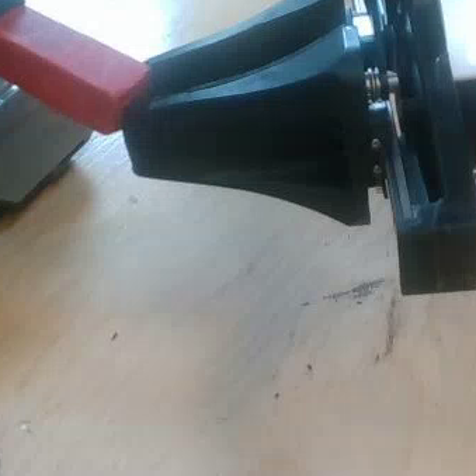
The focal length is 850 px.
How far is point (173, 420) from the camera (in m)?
0.341
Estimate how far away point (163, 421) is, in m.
0.340
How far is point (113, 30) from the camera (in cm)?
53.4
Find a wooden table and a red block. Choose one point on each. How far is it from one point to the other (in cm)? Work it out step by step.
Wooden table: at (211, 347), depth ~ 37.1 cm
Red block: at (63, 73), depth ~ 24.7 cm
Offset in the image plane ~ 10.8 cm
Depth offset = 37.1 - 24.7 = 12.4 cm
Total distance = sqrt(offset in the image plane**2 + depth offset**2) = sqrt(10.8**2 + 12.4**2) = 16.4 cm
